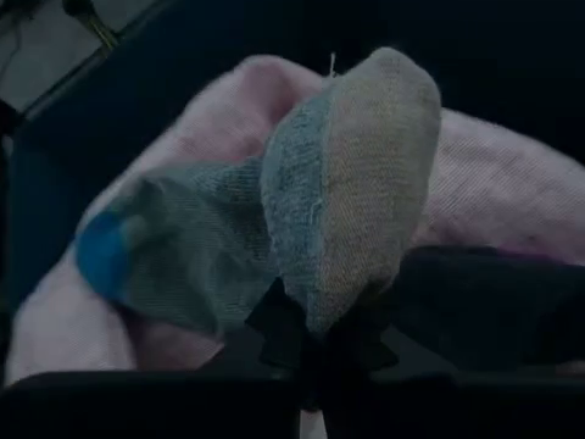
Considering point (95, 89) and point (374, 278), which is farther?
point (95, 89)

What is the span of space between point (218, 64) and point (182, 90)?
0.041 metres

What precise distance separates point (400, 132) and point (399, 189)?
0.013m

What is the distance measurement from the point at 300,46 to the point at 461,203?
275 mm

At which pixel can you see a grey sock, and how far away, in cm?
(295,214), 8.7 cm

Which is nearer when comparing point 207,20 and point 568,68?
point 568,68

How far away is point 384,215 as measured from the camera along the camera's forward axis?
88 millimetres

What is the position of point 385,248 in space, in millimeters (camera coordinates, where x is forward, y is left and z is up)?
(88, -20, -6)

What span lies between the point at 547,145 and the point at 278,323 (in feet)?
0.793

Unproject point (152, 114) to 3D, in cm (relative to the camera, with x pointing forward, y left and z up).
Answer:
(34.5, 12.5, 9.4)

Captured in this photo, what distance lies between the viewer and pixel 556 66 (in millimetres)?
219

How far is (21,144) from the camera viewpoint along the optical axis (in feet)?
0.856

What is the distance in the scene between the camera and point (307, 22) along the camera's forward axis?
36.8 cm

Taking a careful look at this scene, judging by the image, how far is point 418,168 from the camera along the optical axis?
0.299 feet

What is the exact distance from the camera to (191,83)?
354mm

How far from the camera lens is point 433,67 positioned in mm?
294

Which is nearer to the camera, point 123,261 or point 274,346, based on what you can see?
point 274,346

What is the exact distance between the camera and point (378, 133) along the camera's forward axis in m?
0.087
